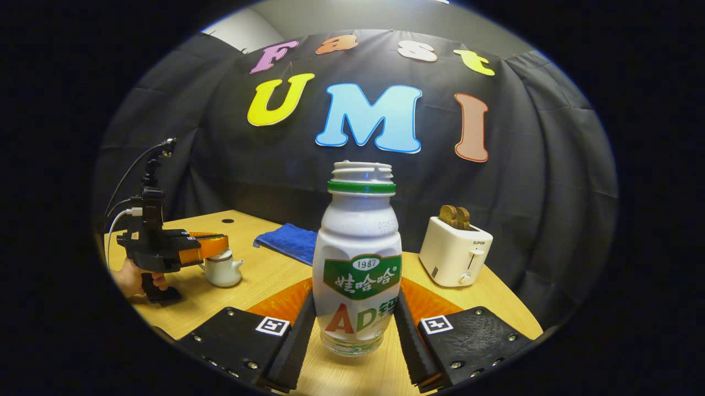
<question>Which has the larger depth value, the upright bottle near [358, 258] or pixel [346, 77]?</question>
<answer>I'd go with pixel [346, 77].</answer>
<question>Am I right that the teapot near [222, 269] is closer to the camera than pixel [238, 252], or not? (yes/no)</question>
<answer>yes</answer>
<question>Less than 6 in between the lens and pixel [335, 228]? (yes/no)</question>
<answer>yes</answer>
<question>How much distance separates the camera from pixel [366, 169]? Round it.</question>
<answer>8 cm, roughly.</answer>
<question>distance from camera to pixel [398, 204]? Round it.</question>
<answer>I'd say 55 cm.</answer>
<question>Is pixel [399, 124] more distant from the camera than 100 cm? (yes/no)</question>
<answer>no</answer>
